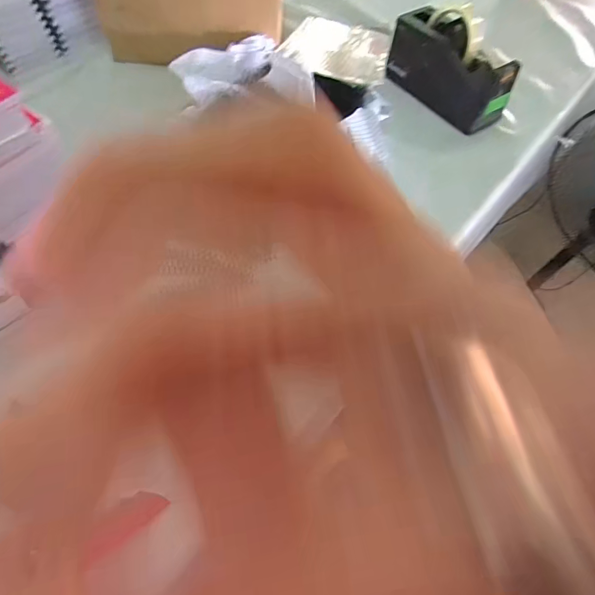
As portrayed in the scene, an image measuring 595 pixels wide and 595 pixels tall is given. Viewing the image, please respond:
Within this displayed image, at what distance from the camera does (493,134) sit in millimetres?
579

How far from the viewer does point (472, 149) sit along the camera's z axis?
1.982 feet

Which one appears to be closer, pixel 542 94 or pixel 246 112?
pixel 246 112

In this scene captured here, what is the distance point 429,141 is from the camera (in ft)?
2.08

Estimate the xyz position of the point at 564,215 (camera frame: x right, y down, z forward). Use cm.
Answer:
(62.4, -19.2, 90.1)

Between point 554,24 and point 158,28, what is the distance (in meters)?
0.77

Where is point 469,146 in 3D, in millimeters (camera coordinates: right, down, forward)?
(271, -238, 605)

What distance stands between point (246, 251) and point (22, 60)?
1.562ft

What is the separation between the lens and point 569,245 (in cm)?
94.4

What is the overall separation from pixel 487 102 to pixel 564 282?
2.338ft

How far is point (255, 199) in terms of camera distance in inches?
20.44

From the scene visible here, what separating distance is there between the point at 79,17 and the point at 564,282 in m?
1.24

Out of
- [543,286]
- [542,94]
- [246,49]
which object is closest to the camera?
[246,49]

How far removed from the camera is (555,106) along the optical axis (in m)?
0.67

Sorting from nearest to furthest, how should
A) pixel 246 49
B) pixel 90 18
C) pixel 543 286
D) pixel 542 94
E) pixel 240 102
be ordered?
pixel 240 102, pixel 246 49, pixel 90 18, pixel 542 94, pixel 543 286

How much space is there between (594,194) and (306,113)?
0.69m

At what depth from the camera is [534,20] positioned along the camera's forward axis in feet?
2.61

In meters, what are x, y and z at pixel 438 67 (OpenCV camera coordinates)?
(0.213, -0.348, 0.579)

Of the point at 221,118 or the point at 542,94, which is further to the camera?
the point at 542,94

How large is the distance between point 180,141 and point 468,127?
0.43 m

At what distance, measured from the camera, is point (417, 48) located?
58.3 cm

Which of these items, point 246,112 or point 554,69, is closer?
point 246,112

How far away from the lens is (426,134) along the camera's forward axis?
2.079 ft
